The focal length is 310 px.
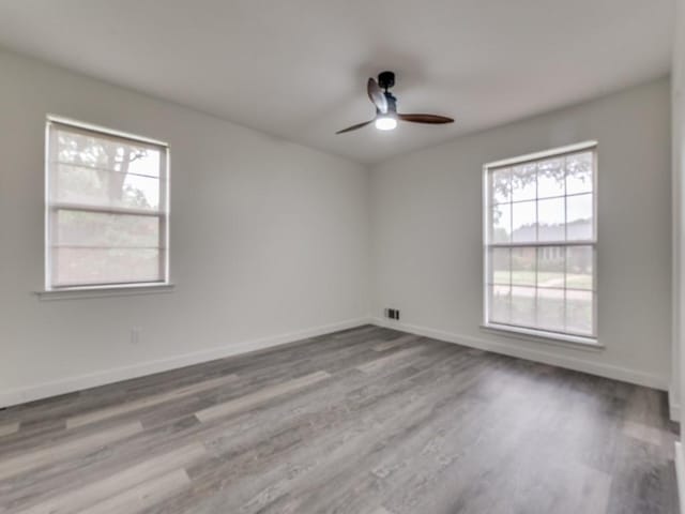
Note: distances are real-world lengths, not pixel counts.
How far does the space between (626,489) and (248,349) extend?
3.39m

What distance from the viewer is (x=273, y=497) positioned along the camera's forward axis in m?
1.54

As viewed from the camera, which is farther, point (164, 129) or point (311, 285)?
point (311, 285)

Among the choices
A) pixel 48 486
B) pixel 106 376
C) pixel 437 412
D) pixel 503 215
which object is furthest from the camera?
pixel 503 215

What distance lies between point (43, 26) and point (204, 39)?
1.06 metres

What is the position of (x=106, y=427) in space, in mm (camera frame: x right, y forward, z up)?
(-1615, 2150, -1168)

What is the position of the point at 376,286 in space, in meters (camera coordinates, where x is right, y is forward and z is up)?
(0.56, 5.21, -0.49)

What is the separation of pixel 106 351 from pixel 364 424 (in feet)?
7.87

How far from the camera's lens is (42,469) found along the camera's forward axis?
68.3 inches

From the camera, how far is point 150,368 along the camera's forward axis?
10.1ft

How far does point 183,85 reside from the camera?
9.34 feet

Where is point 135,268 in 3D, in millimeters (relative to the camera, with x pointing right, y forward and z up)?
(-2008, 3047, -109)

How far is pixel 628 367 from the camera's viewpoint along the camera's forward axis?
2.88 meters

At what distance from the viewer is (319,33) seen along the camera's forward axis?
86.0 inches

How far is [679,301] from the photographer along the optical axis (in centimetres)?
229

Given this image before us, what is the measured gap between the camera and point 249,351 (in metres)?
3.78

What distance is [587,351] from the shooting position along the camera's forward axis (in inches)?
123

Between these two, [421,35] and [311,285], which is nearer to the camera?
[421,35]

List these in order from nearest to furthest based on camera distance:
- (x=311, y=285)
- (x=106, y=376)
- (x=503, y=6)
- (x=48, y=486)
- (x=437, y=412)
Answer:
1. (x=48, y=486)
2. (x=503, y=6)
3. (x=437, y=412)
4. (x=106, y=376)
5. (x=311, y=285)

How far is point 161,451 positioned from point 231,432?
41 centimetres

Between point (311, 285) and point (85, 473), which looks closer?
point (85, 473)

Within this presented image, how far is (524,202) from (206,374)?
3910mm

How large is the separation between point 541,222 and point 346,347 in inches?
106
